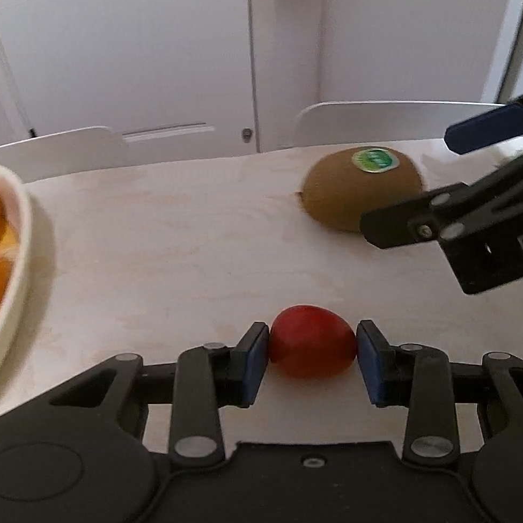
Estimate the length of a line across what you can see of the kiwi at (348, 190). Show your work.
Actual size: about 5.8 cm
Edges: (309, 216), (404, 154)
Size in pixels = sqrt((404 - 309)^2 + (216 - 154)^2) = 113 px
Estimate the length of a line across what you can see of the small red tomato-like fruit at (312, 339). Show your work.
Actual size: about 2.7 cm
Edges: (312, 306), (312, 380)
Size in pixels = 380 - 306 = 74 px
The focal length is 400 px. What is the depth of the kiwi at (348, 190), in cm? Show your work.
Depth = focal length * actual size / size in pixels = 400 * 5.8 / 113 = 20.5 cm
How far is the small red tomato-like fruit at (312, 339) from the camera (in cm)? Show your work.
Depth = focal length * actual size / size in pixels = 400 * 2.7 / 74 = 14.6 cm
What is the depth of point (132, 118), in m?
1.11
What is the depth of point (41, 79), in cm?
91.4
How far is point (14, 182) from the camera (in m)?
0.18
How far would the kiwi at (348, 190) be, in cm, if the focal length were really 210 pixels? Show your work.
Depth = focal length * actual size / size in pixels = 210 * 5.8 / 113 = 10.8 cm
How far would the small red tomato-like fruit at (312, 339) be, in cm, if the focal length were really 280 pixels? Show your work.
Depth = focal length * actual size / size in pixels = 280 * 2.7 / 74 = 10.2 cm
